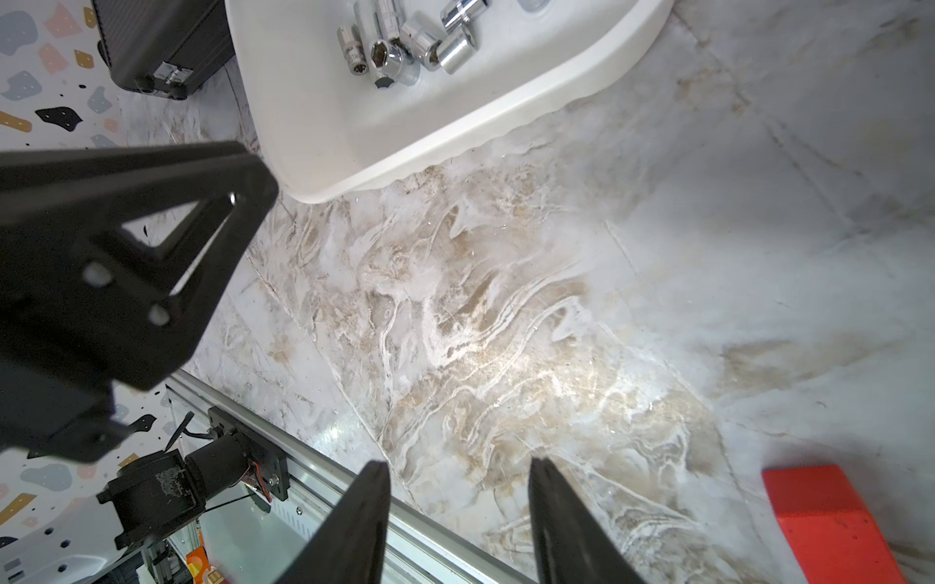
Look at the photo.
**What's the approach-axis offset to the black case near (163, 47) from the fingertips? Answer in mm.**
Roughly 283 mm.

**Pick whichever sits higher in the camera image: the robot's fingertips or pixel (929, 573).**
The robot's fingertips are higher in the camera image.

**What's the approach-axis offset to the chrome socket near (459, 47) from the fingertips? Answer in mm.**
Roughly 165 mm.

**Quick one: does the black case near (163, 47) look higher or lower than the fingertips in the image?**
In the image, the black case near (163, 47) appears higher than the fingertips.

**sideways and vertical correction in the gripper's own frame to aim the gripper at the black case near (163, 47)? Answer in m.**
It's 0.265 m left and 0.138 m up.

